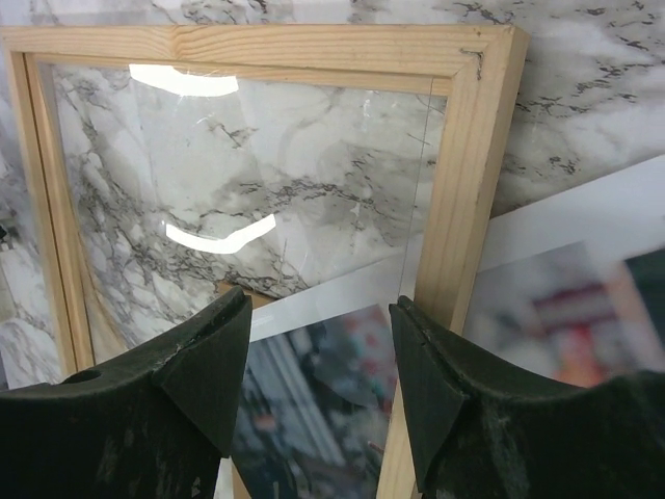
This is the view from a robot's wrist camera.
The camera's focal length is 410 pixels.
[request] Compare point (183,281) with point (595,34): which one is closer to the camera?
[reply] Point (595,34).
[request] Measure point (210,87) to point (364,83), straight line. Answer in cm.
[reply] 9.0 centimeters.
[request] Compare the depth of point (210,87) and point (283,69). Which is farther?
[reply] Point (210,87).
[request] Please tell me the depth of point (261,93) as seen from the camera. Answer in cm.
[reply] 18.9 centimeters.
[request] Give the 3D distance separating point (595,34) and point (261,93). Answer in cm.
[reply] 13.2 centimeters.
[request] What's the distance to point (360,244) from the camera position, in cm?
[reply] 18.1 centimeters.
